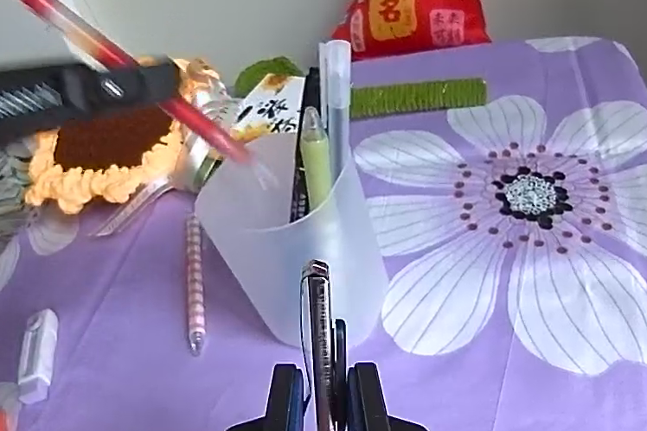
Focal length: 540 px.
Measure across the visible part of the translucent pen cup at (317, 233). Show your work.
Physical size ≈ 7.2 cm
Edges: (240, 285), (365, 202)
Size in the image = √((365 − 240)² + (285 − 202)²) = 150 px
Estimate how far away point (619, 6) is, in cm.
56.7
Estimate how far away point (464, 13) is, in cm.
47.9
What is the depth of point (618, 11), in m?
0.57
